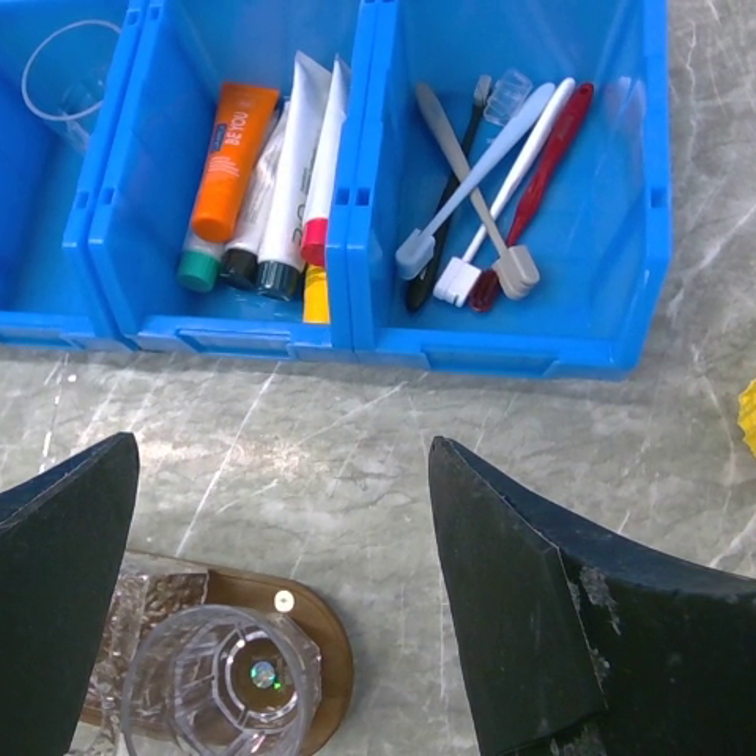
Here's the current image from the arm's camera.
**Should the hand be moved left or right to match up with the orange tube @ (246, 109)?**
left

